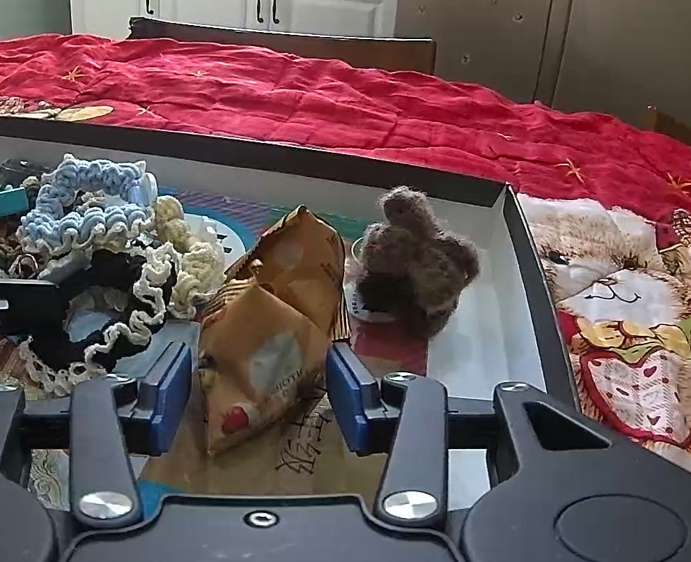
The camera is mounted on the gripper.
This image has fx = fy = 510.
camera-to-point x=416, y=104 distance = 445 millimetres.
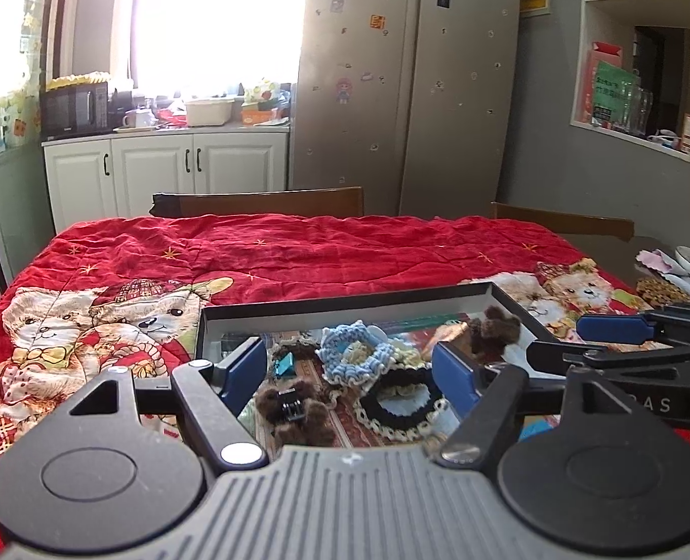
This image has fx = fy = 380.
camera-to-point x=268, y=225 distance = 592 millimetres.
